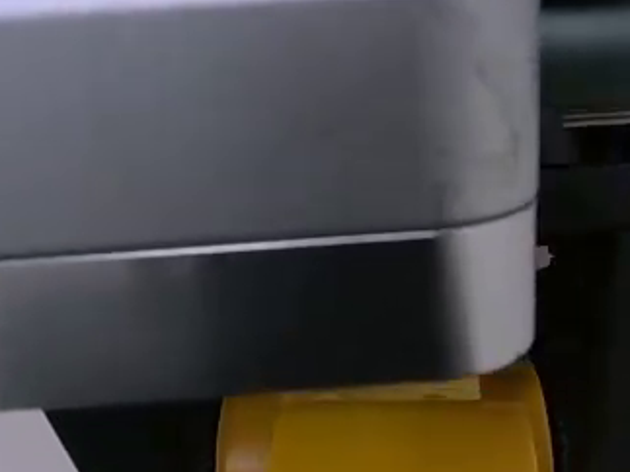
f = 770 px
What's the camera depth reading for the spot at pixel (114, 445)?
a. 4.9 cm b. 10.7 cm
b
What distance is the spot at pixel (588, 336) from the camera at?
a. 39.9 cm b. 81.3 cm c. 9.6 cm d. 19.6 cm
c
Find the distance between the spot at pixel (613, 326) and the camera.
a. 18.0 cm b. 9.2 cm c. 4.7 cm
b
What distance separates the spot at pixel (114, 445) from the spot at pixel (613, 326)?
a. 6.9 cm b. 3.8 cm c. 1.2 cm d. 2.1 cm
a
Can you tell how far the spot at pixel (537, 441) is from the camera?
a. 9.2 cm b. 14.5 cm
a
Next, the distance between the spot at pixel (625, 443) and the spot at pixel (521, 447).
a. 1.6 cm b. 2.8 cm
a
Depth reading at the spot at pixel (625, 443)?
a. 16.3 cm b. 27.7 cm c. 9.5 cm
c
